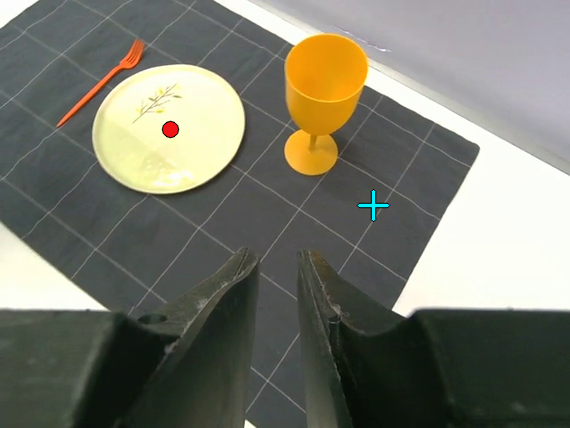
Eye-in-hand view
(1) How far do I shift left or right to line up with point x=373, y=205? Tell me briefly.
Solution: Close to 0.122 metres right.
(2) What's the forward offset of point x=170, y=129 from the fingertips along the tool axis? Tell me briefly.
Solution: 0.324 metres or so.
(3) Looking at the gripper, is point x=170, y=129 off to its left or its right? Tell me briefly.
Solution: I'm going with left.
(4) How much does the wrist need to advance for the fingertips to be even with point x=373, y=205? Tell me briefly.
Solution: 0.224 metres or so.
